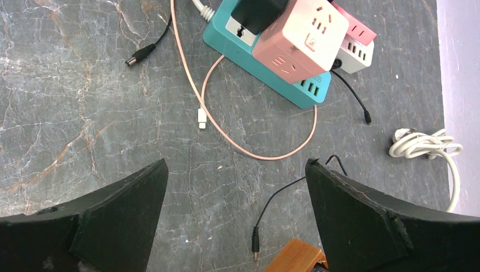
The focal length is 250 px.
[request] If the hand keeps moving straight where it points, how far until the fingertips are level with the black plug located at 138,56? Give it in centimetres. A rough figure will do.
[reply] 12 cm.
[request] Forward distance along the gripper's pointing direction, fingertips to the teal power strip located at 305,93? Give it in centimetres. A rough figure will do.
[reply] Close to 14 cm.
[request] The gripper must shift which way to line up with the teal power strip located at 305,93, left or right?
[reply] Looks like right.
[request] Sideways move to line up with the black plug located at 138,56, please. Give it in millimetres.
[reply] Approximately 94 mm left.
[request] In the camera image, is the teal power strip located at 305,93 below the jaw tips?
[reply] No.
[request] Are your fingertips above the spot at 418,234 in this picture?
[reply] Yes.
